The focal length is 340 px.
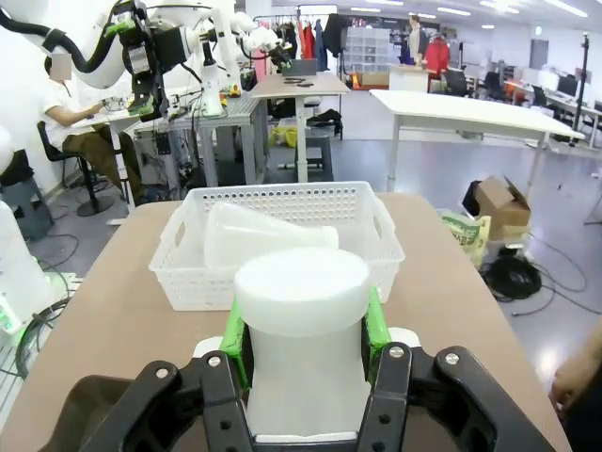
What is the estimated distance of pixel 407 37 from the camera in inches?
189.29

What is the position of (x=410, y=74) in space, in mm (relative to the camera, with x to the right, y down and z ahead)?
(1606, -2370, 4493)

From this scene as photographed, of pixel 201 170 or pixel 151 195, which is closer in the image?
pixel 201 170

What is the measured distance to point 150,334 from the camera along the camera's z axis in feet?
1.20

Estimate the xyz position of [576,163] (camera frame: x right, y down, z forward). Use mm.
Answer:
(3512, -918, 3281)

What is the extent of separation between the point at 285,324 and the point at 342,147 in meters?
3.67

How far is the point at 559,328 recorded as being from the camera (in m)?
1.23

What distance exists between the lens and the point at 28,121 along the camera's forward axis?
7.160 feet

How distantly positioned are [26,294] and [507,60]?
272.01 inches

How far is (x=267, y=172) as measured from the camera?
2991mm

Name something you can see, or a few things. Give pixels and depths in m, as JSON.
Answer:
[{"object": "held flask", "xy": [301, 283], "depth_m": 0.121}]

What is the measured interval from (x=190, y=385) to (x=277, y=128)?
3.71 meters

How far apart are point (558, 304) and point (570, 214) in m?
1.33

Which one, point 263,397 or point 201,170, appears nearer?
point 263,397

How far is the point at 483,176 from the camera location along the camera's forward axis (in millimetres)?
2858

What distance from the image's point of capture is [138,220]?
59.9cm

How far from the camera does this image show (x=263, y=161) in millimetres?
2818

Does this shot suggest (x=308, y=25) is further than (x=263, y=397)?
Yes
